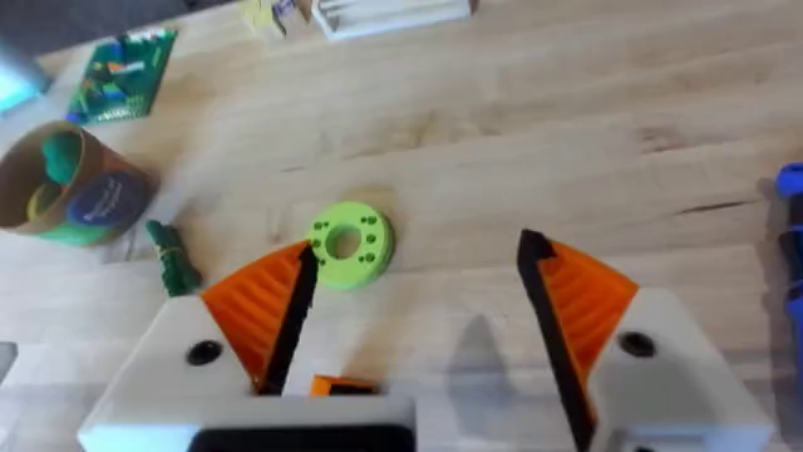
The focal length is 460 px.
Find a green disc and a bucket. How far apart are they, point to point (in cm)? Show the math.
Green disc: at (349, 219), depth ~ 46.0 cm
Bucket: at (93, 206), depth ~ 51.2 cm
Difference across the image ~ 29.3 cm
Depth difference = 51.2 - 46.0 = 5.2 cm
Distance = sqrt(difference across the image**2 + depth difference**2) = sqrt(29.3**2 + 5.2**2) = 29.8 cm
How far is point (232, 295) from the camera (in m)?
0.143
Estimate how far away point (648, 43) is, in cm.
46.3
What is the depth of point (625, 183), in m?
0.413
